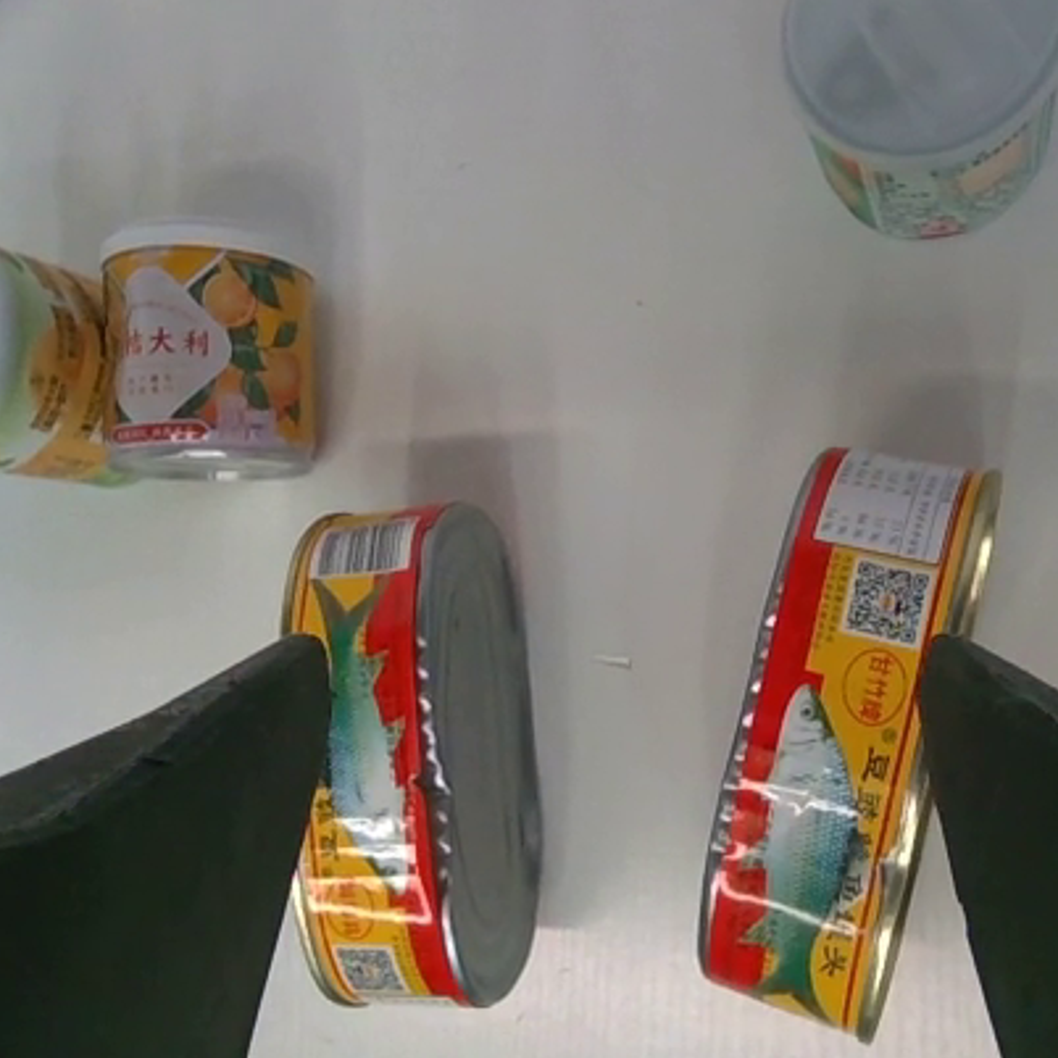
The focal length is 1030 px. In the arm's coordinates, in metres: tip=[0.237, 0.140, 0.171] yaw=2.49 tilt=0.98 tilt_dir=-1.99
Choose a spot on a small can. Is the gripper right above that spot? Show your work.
Small can: pixel (822, 814)
Spot straight below the gripper: (757, 627)
Error right in the picture ≈ 0.015 m
Error up in the picture ≈ -0.043 m
Picture right, in the arm's axes = (cos(yaw), sin(yaw)) = (cos(2.49), sin(2.49)) = (-0.795, 0.606)
Picture up, in the arm's axes = (-sin(yaw), cos(yaw)) = (-0.606, -0.795)
Move = error right × picture right + error up × picture up = 0.015 × (-0.795, 0.606) + (-0.043) × (-0.606, -0.795) = (0.014, 0.043) m
Target = tip + move = (0.237, 0.140) + (0.014, 0.043) = (0.251, 0.183) m
Length of the move = √(0.014² + 0.043²) = 0.045 m
Lined up (within 0.02 m)? 0.045 ≥ 0.02, so no
